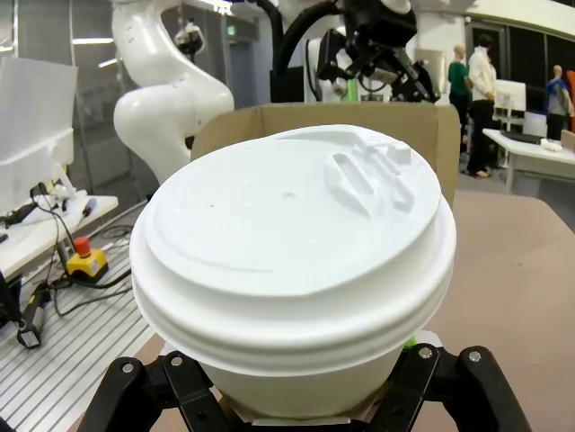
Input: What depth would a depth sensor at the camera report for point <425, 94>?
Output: 34.3 centimeters
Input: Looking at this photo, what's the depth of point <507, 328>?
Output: 28.0 centimeters
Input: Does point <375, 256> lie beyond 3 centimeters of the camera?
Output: yes
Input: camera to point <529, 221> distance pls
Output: 50.1 centimeters
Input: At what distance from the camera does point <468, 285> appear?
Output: 36.0 centimeters
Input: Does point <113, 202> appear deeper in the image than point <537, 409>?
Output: yes
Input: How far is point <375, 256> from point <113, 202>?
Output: 97.8 centimeters
